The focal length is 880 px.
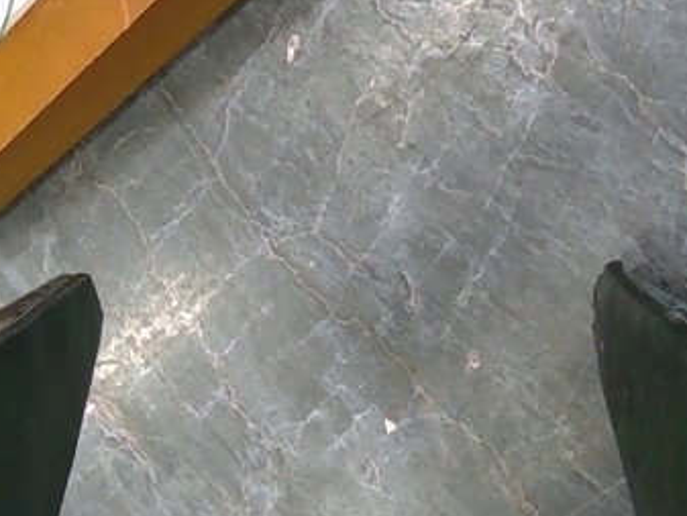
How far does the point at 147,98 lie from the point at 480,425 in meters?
0.105

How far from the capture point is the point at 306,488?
0.198m

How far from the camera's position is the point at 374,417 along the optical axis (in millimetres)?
185

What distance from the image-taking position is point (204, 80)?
0.194 m

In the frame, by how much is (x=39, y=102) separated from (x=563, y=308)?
4.60 inches

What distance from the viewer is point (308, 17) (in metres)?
0.177

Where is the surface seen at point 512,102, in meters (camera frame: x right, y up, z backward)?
(0.031, 0.028, -0.157)

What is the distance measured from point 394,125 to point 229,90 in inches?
1.65

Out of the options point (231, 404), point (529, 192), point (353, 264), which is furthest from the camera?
point (231, 404)

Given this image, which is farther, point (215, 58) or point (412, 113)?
point (215, 58)

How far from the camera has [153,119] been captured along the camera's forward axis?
205 mm

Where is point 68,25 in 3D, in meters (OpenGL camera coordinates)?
(-0.057, 0.048, -0.180)

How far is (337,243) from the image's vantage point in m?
0.183

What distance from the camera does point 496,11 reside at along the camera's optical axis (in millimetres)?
155

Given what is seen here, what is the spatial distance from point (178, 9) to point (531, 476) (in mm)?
114

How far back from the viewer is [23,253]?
0.781ft

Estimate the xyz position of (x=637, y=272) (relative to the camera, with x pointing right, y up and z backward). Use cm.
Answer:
(5.0, -0.2, -15.0)

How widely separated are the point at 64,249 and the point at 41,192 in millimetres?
16

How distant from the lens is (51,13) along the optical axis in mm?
182

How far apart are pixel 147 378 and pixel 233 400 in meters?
0.027

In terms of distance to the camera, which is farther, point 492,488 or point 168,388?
point 168,388

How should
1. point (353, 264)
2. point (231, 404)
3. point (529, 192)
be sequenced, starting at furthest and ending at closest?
point (231, 404) > point (353, 264) > point (529, 192)

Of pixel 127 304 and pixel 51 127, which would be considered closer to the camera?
pixel 51 127
